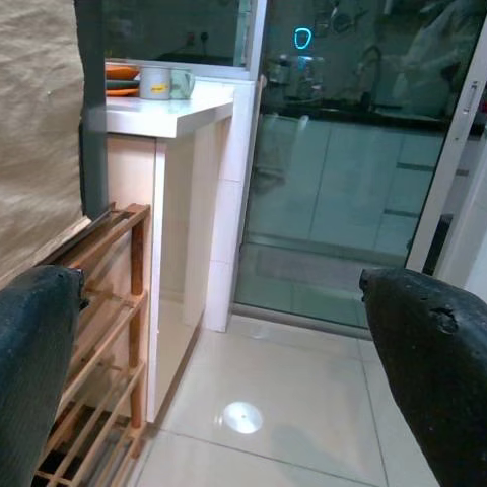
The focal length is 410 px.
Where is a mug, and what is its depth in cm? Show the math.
Position in the image: (155, 76)
Edge pixels: (140, 81), (170, 84)
Size in the image = √((170 - 140)² + (84 - 81)²) = 30 px
Physical size ≈ 7.0 cm
Distance from the camera = focal length · physical size / size in the image = 410 · 7.0 / 30 = 95.7 cm
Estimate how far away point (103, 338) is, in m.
0.73
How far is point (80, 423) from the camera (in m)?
0.74
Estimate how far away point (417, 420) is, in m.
0.08
